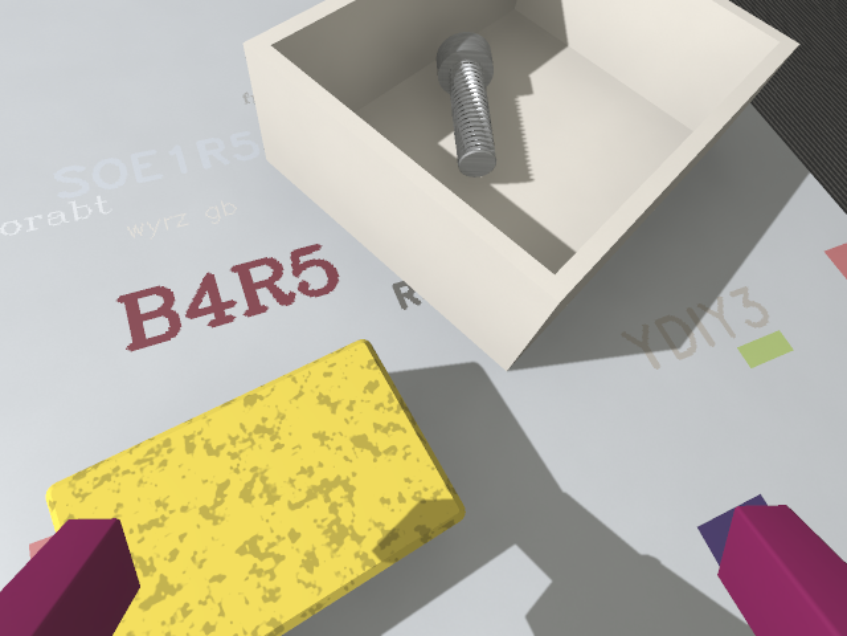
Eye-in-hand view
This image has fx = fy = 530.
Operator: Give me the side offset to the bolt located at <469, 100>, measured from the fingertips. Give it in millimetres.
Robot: 19 millimetres to the right
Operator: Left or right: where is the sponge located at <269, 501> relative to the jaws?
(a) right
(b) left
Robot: b
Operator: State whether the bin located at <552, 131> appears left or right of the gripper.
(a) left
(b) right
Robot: b
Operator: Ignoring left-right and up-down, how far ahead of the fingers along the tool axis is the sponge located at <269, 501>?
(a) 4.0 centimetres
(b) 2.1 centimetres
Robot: a
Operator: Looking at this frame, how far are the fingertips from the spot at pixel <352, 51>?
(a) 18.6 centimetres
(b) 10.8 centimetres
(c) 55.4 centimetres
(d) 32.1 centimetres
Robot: a
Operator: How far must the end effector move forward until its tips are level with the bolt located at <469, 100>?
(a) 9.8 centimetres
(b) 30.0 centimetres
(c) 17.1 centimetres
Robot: c
